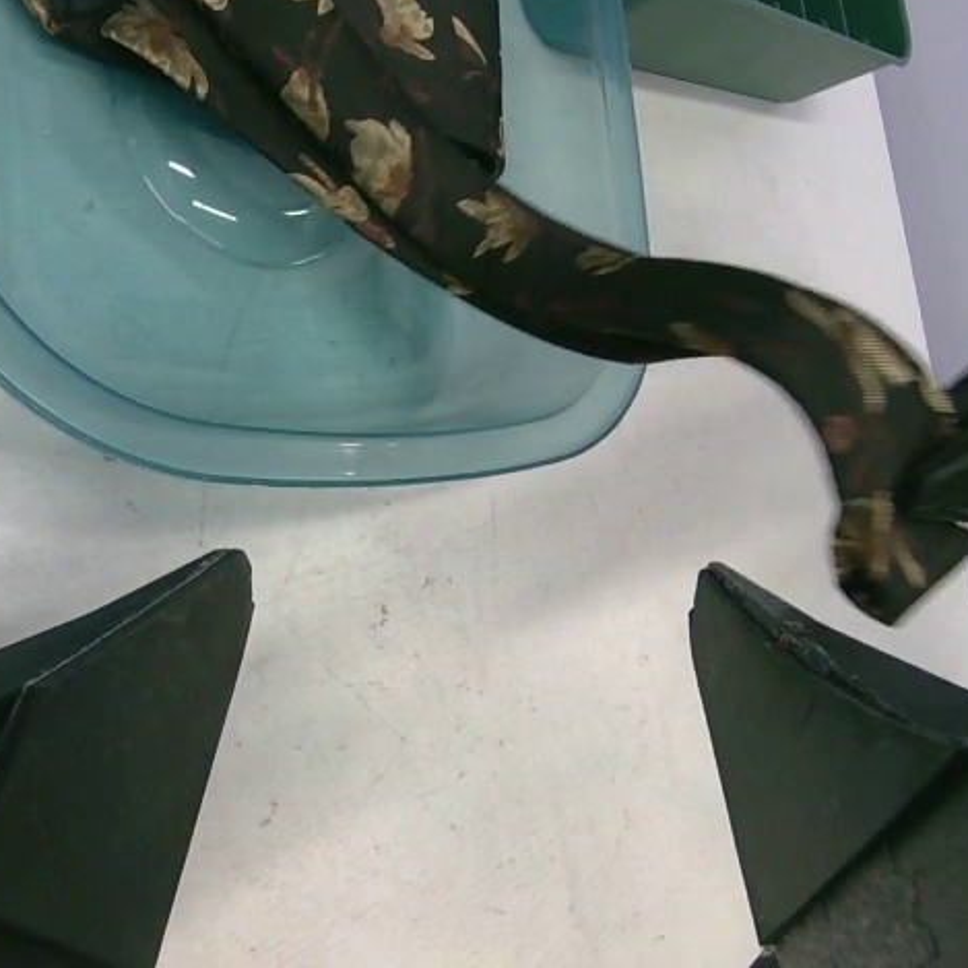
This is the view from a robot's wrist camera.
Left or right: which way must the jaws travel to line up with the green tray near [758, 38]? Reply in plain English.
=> Easy: right.
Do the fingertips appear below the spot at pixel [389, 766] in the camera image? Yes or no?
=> No.
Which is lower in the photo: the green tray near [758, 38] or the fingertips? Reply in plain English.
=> The fingertips are lower in the photo.
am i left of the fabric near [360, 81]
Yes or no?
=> no
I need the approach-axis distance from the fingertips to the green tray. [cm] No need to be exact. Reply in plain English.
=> That'd be 39 cm.
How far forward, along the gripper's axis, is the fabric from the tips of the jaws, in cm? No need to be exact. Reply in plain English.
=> 17 cm.
